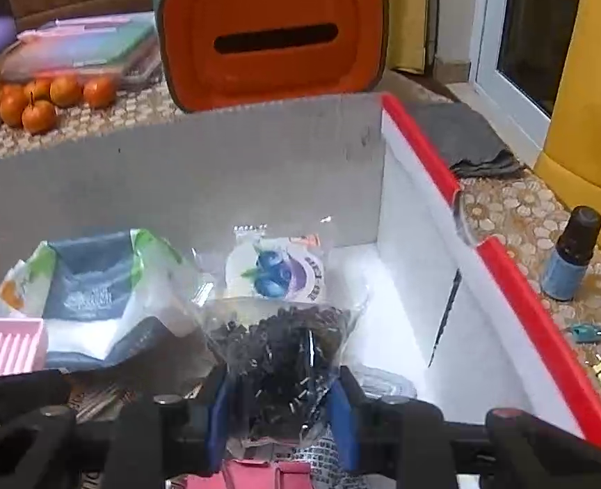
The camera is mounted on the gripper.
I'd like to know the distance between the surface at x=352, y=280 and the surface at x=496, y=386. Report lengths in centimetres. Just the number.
14.0
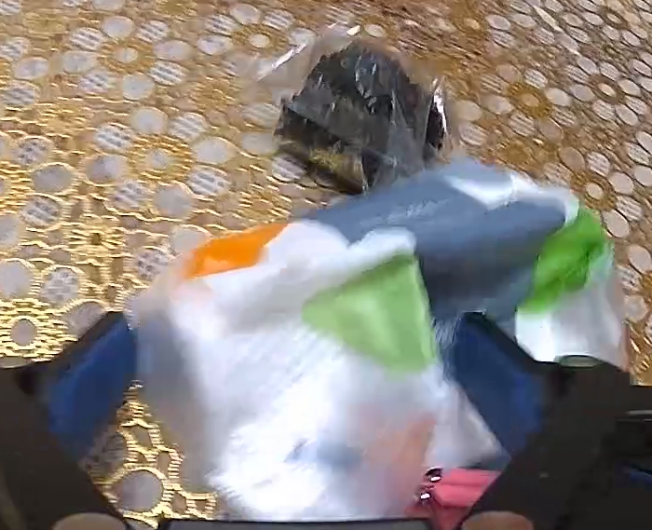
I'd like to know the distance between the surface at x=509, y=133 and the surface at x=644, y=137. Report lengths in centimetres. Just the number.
7.2
